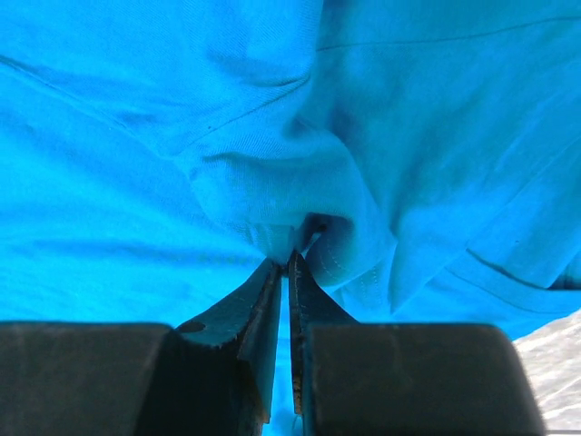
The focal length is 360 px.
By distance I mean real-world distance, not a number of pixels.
the point at (401, 27) distance from the point at (5, 163) = 170 mm
the point at (372, 365) distance from the point at (73, 352) = 27 mm
the point at (257, 104) distance from the point at (556, 247) = 181 mm
distance from camera to the point at (73, 352) = 32 mm
the point at (372, 365) camera range = 32 mm
closer to camera (the point at (5, 163) vs the point at (556, 247)) = The point at (5, 163)
the point at (257, 104) camera depth = 132 mm
depth separation the point at (401, 27) to the point at (149, 128) = 22 mm
